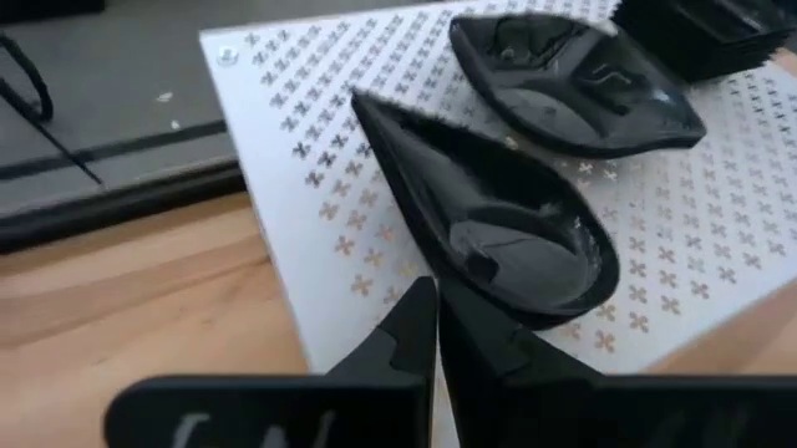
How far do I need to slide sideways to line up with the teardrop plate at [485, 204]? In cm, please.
Right by 1.6 centimeters.
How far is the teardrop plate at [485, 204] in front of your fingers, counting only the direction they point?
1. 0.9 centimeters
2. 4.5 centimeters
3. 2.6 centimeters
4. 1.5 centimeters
3. 2.6 centimeters
